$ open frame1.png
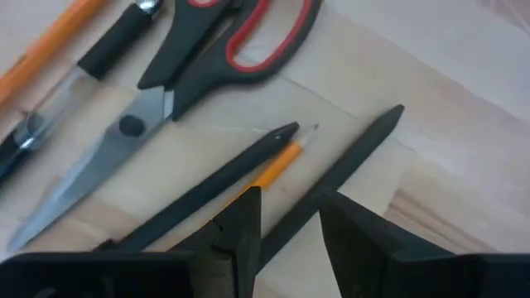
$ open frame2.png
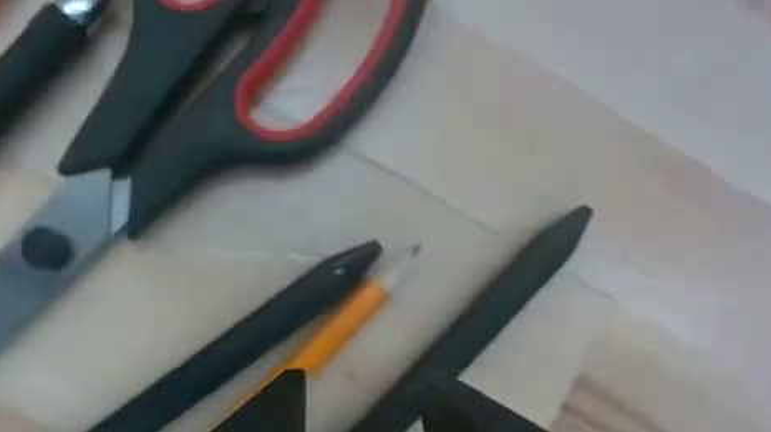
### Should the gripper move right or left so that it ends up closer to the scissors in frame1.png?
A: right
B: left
B

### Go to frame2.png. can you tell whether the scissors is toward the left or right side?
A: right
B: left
B

